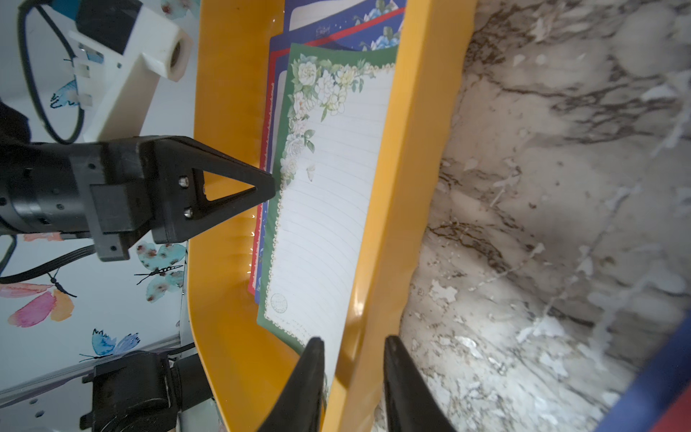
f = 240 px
<question>Work out whether point (365, 388) or point (317, 151) is the more distant one.</question>
<answer>point (317, 151)</answer>
<question>From the camera's point of view, which is nearer: point (127, 281) or point (602, 412)?</question>
<answer>point (602, 412)</answer>
<question>How far would I have to move to get from point (127, 281) to point (602, 412) in a straight line, in meters?</question>
<answer>0.72 metres</answer>
<question>Which is further off, point (217, 392) or point (257, 295)?</question>
<answer>point (257, 295)</answer>
<question>Judge whether point (622, 152) lies more than 0.06 metres away from the camera.</question>
<answer>yes</answer>
<question>Any idea how far point (317, 151) is from point (365, 388), in meters?</question>
<answer>0.14 metres</answer>
